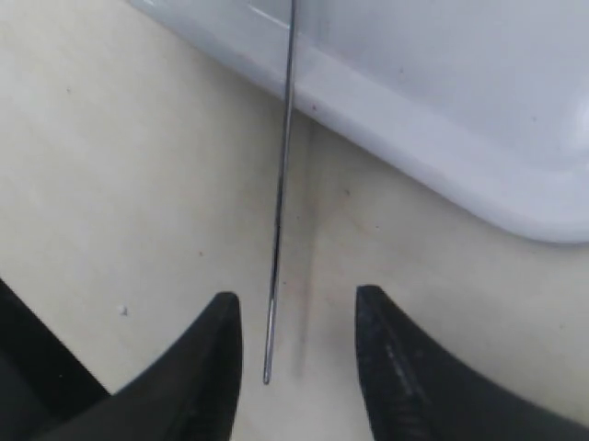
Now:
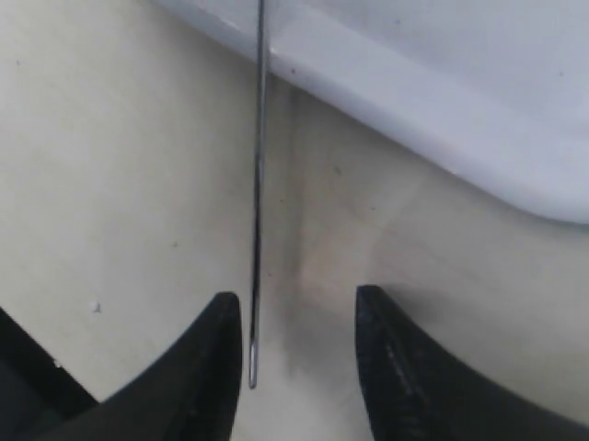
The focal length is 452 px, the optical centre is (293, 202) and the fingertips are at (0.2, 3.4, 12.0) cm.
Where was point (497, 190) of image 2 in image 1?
[482, 213]
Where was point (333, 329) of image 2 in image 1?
[340, 334]
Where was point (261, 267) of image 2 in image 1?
[277, 276]
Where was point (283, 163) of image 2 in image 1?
[300, 185]
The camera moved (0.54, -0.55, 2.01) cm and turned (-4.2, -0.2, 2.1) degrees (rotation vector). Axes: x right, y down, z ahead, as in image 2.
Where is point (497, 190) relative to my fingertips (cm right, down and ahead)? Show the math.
Match in image 1: (482, 213)
Lens distortion: small
With the camera's turn undone = (482, 213) rotated by (4.2, 0.2, -2.1) degrees = (484, 173)
Disparity in y = 173 - 190 = -17 px
Pixels from centre = 173 - 202 = -29 px
Depth = (focal length * move down - pixels from centre * move ahead) / disparity = (452 * (-0.55) - (-29) * 2.01) / (-17) = (-248.6 - (-58.29)) / (-17) = -190.31 / (-17) = 11.2 cm
Right of the camera = (x - centre x) * depth / focal length = (497 - 293) * 11.2 / 452 = 5.1 cm
Down from the camera = (y - centre y) * depth / focal length = (190 - 202) * 11.2 / 452 = -0.3 cm
Offset = (right, down, depth) - fingertips = (5.1, -0.3, 11.2) - (0.2, 3.4, 12.0) = (4.9, -3.7, -0.8) cm
Between the fingers? no
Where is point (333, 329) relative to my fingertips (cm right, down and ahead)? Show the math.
Match in image 1: (340, 334)
Lens distortion: small
With the camera's turn undone = (340, 334) rotated by (4.2, 0.2, -2.1) degrees = (345, 297)
Disparity in y = 297 - 329 = -32 px
Pixels from centre = 297 - 202 = 95 px
Depth = (focal length * move down - pixels from centre * move ahead) / disparity = (452 * (-0.55) - 95 * 2.01) / (-32) = (-248.6 - 190.95) / (-32) = -439.55 / (-32) = 13.7 cm
Right of the camera = (x - centre x) * depth / focal length = (333 - 293) * 13.7 / 452 = 1.2 cm
Down from the camera = (y - centre y) * depth / focal length = (329 - 202) * 13.7 / 452 = 3.8 cm
Offset = (right, down, depth) - fingertips = (1.2, 3.8, 13.7) - (0.2, 3.4, 12.0) = (1.0, 0.4, 1.7) cm
Between the fingers? maybe
